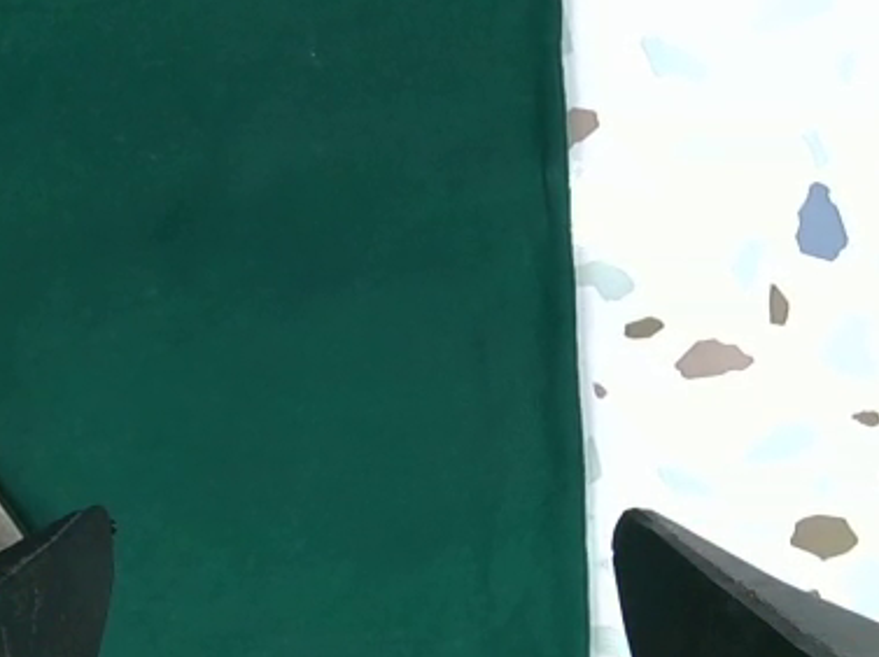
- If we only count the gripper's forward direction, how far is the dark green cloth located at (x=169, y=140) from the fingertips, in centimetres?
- 11.8 cm.
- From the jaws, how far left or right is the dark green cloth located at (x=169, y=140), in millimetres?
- It comes to 49 mm left.
